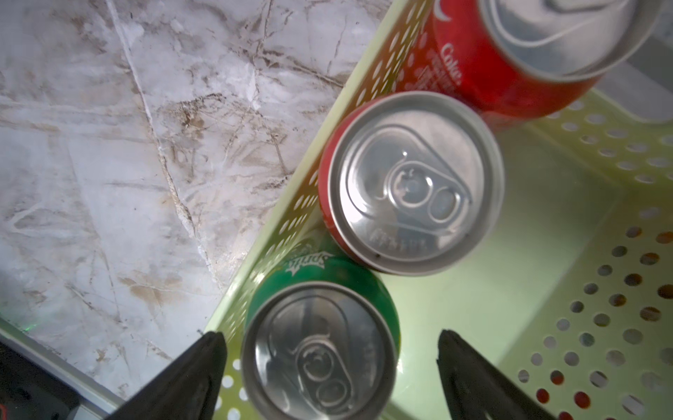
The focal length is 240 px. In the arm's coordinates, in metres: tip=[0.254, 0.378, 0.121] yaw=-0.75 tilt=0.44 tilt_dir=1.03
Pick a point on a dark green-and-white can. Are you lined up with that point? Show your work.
Dark green-and-white can: at (321, 342)
Spot straight below the gripper: (333, 343)
Gap right in the image ≈ -0.003 m
Gap up in the image ≈ 0.008 m
Image right, in the arm's axes = (cos(yaw), sin(yaw)) = (cos(-0.75), sin(-0.75)) = (0.732, -0.682)
Image up, in the arm's axes = (-sin(yaw), cos(yaw)) = (0.682, 0.732)
Move = gap right × image right + gap up × image up = -0.003 × (0.732, -0.682) + 0.008 × (0.682, 0.732) = (0.003, 0.008) m
Goal = tip + move = (0.254, 0.378) + (0.003, 0.008) = (0.257, 0.386) m
Length of the move = √(0.003² + 0.008²) = 0.009 m
Lined up (within 0.02 m)? 0.009 < 0.02, so yes
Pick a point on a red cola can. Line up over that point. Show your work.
Red cola can: at (412, 171)
Spot straight below the gripper: (333, 343)
Gap right in the image ≈ 0.026 m
Gap up in the image ≈ 0.063 m
Image right, in the arm's axes = (cos(yaw), sin(yaw)) = (cos(-0.75), sin(-0.75)) = (0.732, -0.682)
Image up, in the arm's axes = (-sin(yaw), cos(yaw)) = (0.682, 0.732)
Move = gap right × image right + gap up × image up = 0.026 × (0.732, -0.682) + 0.063 × (0.682, 0.732) = (0.062, 0.028) m
Goal = tip + move = (0.254, 0.378) + (0.062, 0.028) = (0.316, 0.406) m
Length of the move = √(0.062² + 0.028²) = 0.068 m
Lined up before the move (within 0.02 m)? 0.068 ≥ 0.02, so no
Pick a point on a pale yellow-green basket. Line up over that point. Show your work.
Pale yellow-green basket: at (557, 299)
Spot straight below the gripper: (333, 343)
Gap right in the image ≈ 0.162 m
Gap up in the image ≈ -0.015 m (measured in the arm's xy plane; from this camera angle, the point appears above the landing spot)
Image right, in the arm's axes = (cos(yaw), sin(yaw)) = (cos(-0.75), sin(-0.75)) = (0.732, -0.682)
Image up, in the arm's axes = (-sin(yaw), cos(yaw)) = (0.682, 0.732)
Move = gap right × image right + gap up × image up = 0.162 × (0.732, -0.682) + (-0.015) × (0.682, 0.732) = (0.108, -0.121) m
Goal = tip + move = (0.254, 0.378) + (0.108, -0.121) = (0.362, 0.257) m
Length of the move = √(0.108² + (-0.121)²) = 0.162 m
Lined up before the move (within 0.02 m)? 0.162 ≥ 0.02, so no
